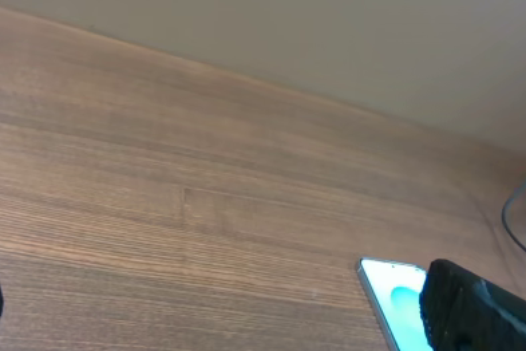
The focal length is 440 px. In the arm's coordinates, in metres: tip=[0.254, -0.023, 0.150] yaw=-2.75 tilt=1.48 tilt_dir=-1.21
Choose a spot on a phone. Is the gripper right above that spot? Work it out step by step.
Phone: at (394, 280)
Where the gripper would land: below the picture
Gap right in the picture: about 0.219 m
Gap up in the picture: about 0.181 m
Picture right, in the arm's axes = (cos(yaw), sin(yaw)) = (cos(-2.75), sin(-2.75)) = (-0.924, -0.382)
Picture up, in the arm's axes = (-sin(yaw), cos(yaw)) = (0.382, -0.924)
Move = gap right * picture right + gap up * picture up = 0.219 * (-0.924, -0.382) + 0.181 * (0.382, -0.924) = (-0.133, -0.251) m
Target = tip + move = (0.254, -0.023) + (-0.133, -0.251) = (0.121, -0.274) m
Length of the move = sqrt((-0.133)^2 + (-0.251)^2) = 0.284 m
Lined up (within 0.02 m)? 0.284 >= 0.02, so no
